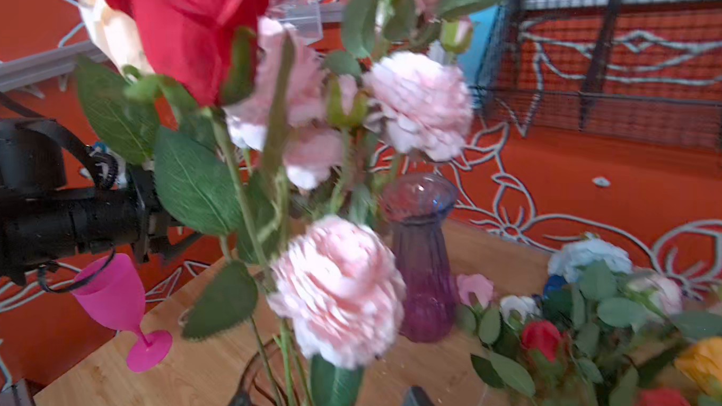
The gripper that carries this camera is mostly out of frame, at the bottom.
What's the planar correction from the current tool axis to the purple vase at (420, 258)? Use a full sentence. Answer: It's 0.123 metres right and 0.180 metres down in the gripper's frame.
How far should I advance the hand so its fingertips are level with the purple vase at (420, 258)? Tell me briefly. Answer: About 0.317 metres.
